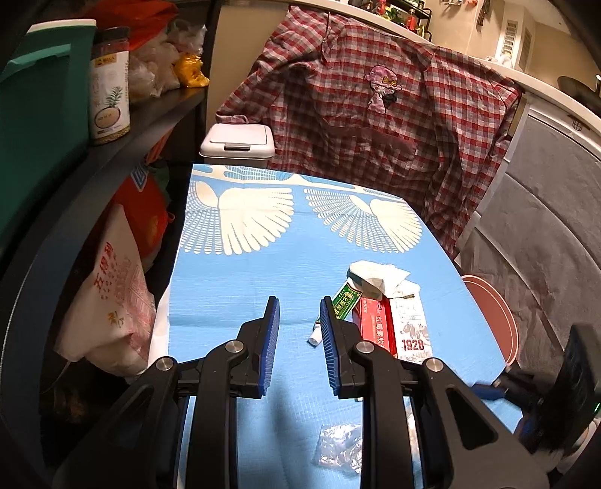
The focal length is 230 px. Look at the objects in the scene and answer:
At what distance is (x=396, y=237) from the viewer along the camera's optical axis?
0.415 metres

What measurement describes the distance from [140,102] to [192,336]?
45.1cm

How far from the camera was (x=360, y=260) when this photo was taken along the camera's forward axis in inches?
12.69

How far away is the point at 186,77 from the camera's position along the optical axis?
0.473 m

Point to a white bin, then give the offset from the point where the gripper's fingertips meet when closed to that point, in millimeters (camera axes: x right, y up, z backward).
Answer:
(237, 141), offset (-158, 295, -398)

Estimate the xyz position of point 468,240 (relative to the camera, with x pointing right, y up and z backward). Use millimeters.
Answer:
(503, 14, -562)

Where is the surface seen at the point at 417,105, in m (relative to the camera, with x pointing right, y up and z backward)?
(0.338, 0.405, -0.521)

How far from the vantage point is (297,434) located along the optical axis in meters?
0.160

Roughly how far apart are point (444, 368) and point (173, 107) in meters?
0.491

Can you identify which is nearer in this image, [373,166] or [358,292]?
[358,292]

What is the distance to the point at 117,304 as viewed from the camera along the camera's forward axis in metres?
0.247

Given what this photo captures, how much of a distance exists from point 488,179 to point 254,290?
67.9 centimetres

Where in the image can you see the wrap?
[340,448]

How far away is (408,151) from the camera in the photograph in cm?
60.9

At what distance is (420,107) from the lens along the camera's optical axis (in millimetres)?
518

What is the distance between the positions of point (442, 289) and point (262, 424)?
333mm

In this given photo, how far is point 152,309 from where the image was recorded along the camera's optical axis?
357mm

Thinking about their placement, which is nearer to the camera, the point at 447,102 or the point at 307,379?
the point at 307,379
